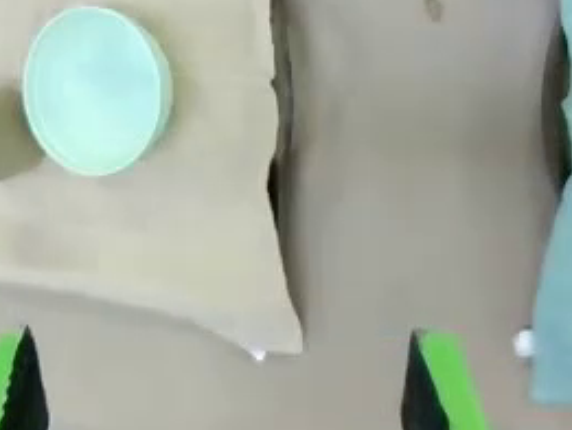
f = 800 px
Operator: For this image, determine the depth of point (435, 292).
Robot: The distance from the camera to point (435, 292) is 48.8 centimetres.
Operator: If I drew a straight line from point (507, 77) to point (435, 292), how long would it be?
Robot: The 3D distance between point (507, 77) and point (435, 292) comes to 13.8 centimetres.
Operator: From where the camera sits, does point (445, 253) lie nearer than point (86, 426)? (yes/no)
Robot: Yes.
Operator: I want to know how far point (389, 71) is from the camera.
Robot: Along the camera's viewing axis, point (389, 71) is 46.5 centimetres out.
Operator: Tell me the distance from the camera to point (507, 77).
Robot: The scene depth at point (507, 77) is 45.0 centimetres.
Operator: What is the distance between the camera and point (93, 40)?
Robot: Looking through the camera, point (93, 40) is about 48.3 centimetres away.
Operator: Give me the range from the camera to point (229, 150).
Robot: From where the picture was taken, point (229, 150) is about 49.5 centimetres away.
Operator: How far off is point (229, 150) from point (93, 40)?
Robot: Going straight from point (93, 40) to point (229, 150) covers 11.1 centimetres.
